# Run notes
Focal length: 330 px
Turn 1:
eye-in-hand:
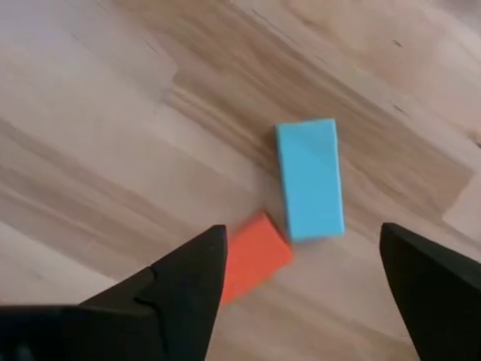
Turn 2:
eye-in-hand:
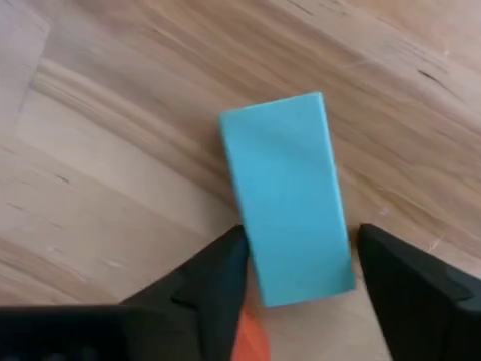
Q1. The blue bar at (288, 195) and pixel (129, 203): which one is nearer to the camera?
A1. The blue bar at (288, 195)

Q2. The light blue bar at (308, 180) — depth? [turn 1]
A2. Approx. 167 millimetres

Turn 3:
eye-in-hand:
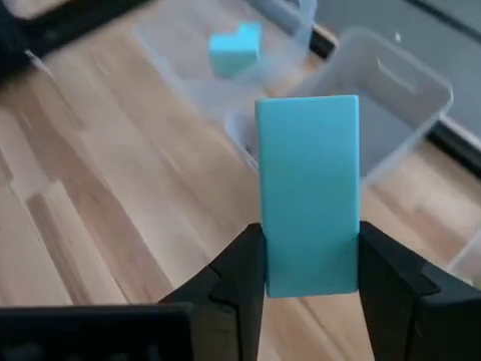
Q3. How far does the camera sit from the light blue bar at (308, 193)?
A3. Approx. 96 millimetres

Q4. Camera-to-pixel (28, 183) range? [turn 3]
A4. Approx. 426 millimetres

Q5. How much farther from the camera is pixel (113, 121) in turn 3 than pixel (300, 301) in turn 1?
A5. 257 millimetres

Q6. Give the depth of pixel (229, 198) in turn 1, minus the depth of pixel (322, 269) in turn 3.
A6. 89 millimetres

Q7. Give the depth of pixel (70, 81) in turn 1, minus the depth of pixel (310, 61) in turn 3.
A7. -277 millimetres

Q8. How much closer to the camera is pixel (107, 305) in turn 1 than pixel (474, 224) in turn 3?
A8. 250 millimetres

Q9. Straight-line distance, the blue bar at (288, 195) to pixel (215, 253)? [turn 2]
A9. Approx. 28 millimetres

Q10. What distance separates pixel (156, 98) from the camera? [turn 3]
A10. Approx. 461 millimetres

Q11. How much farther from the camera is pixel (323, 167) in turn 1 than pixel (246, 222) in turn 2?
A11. 68 millimetres

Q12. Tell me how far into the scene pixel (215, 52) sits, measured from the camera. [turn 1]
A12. Approx. 172 millimetres

